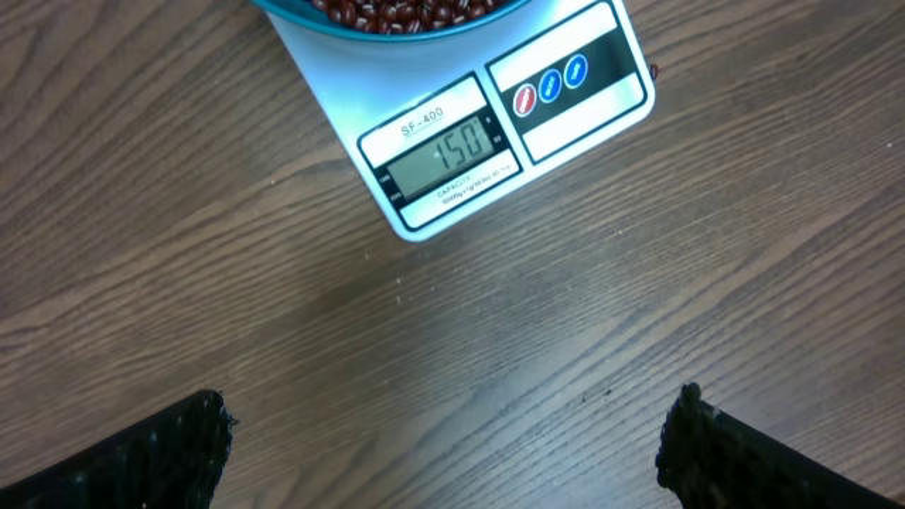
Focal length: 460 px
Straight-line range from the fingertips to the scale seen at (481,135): 17 centimeters.
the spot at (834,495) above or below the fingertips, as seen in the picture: Below.
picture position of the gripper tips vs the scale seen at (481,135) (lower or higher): Lower.
